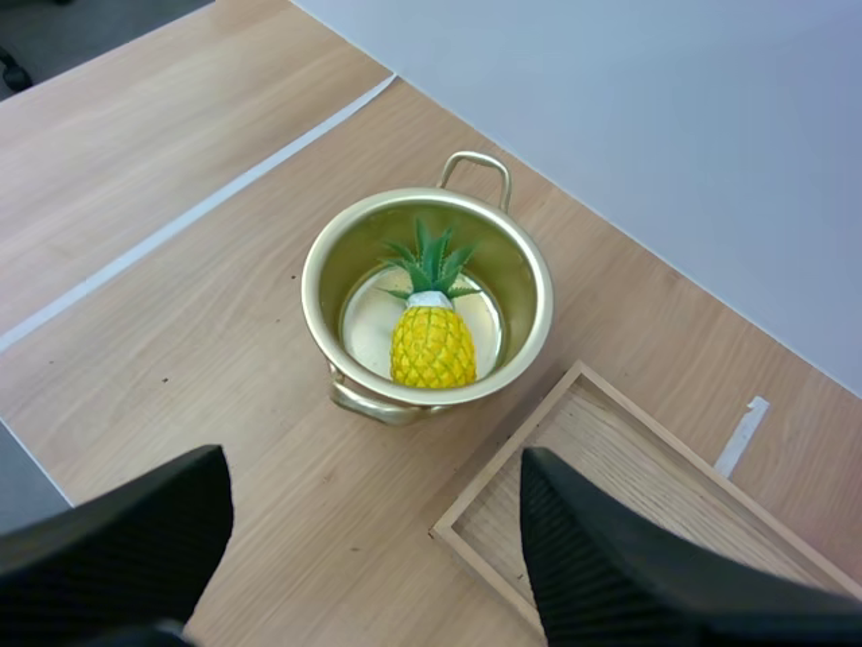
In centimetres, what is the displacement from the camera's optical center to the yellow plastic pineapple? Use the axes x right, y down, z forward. (-0.1, 1.0, 34.4)
